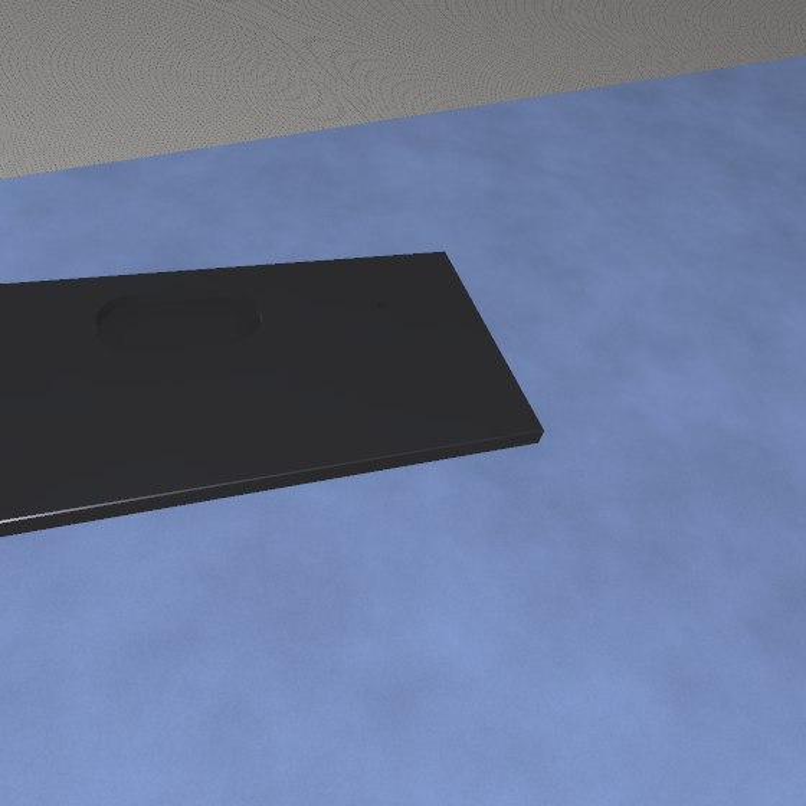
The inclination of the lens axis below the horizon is 48 deg.
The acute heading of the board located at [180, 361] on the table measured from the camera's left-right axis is 18 deg.
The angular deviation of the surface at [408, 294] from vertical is 90 deg.
